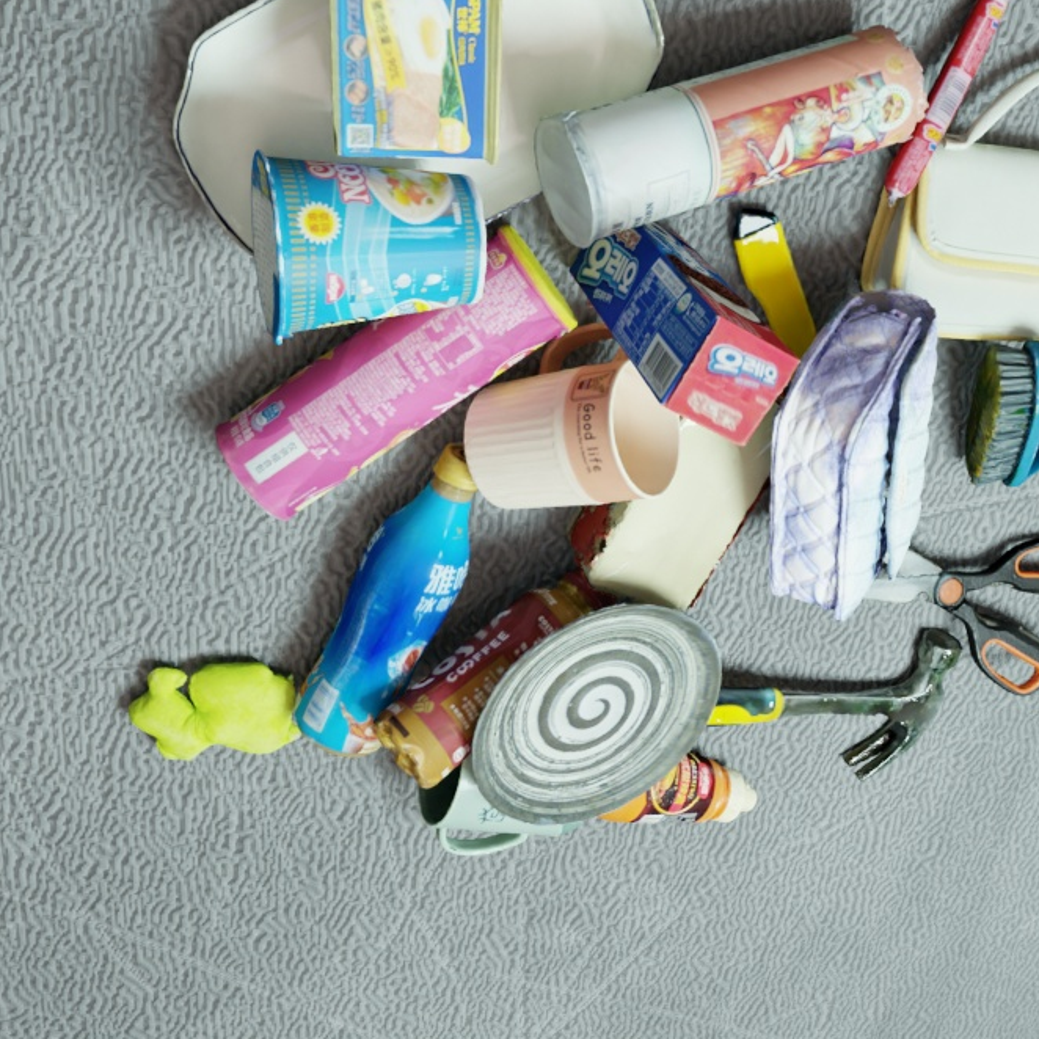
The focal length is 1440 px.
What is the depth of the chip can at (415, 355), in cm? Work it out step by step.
Edge pixels: (242, 487), (545, 270)
Real size across the view ~ 21.8 cm
Apparent size = sqrt((545 - 242)**2 + (487 - 270)**2) = 373 px
Depth = focal length * real size / apparent size = 1440 * 21.8 / 373 = 84.2 cm
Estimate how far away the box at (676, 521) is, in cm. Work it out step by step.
Edge pixels: (773, 418), (656, 603)
Real size across the view ~ 14.1 cm
Apparent size = sqrt((773 - 656)**2 + (603 - 418)**2) = 219 px
Depth = focal length * real size / apparent size = 1440 * 14.1 / 219 = 92.7 cm
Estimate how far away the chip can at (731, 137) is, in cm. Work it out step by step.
Edge pixels: (543, 189), (922, 65)
Real size across the view ~ 22.2 cm
Apparent size = sqrt((922 - 543)**2 + (189 - 65)**2) = 399 px
Depth = focal length * real size / apparent size = 1440 * 22.2 / 399 = 80.1 cm
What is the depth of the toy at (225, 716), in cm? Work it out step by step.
Edge pixels: (129, 716), (296, 704)
Real size across the view ~ 11.0 cm
Apparent size = sqrt((296 - 129)**2 + (716 - 704)**2) = 167 px
Depth = focal length * real size / apparent size = 1440 * 11.0 / 167 = 94.9 cm
